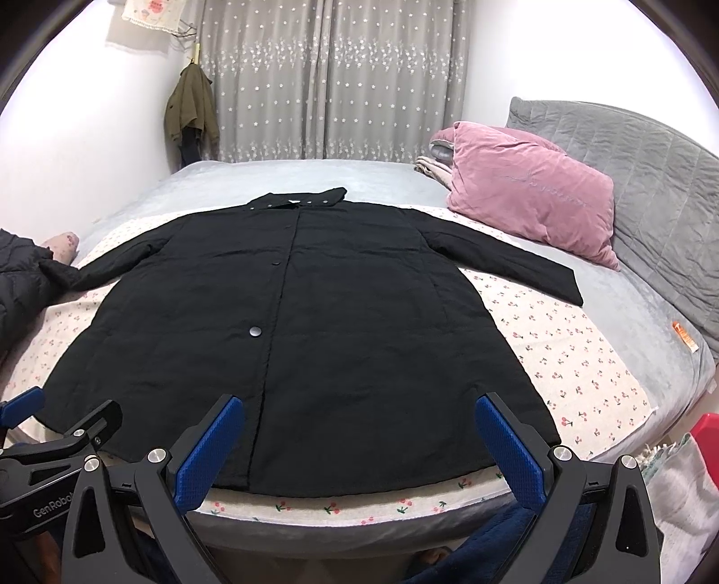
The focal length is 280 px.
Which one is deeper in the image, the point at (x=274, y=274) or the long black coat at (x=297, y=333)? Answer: point at (x=274, y=274)
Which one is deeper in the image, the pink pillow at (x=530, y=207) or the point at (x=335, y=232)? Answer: pink pillow at (x=530, y=207)
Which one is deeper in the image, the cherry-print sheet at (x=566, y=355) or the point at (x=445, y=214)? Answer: point at (x=445, y=214)
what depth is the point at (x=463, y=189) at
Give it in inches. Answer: 29.2
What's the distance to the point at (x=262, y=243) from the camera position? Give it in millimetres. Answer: 461
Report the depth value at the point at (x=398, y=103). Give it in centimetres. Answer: 189.6
